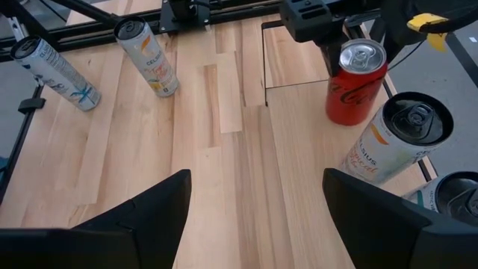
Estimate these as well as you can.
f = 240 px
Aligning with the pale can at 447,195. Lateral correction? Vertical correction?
right: 15.1 cm; down: 5.3 cm

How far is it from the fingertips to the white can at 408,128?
17.6 cm

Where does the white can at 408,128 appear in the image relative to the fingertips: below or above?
above

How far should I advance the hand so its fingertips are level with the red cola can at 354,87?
19.7 cm

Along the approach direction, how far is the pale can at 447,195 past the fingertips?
6.2 cm

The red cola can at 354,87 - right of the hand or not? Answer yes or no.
yes

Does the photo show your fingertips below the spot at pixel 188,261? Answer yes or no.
no

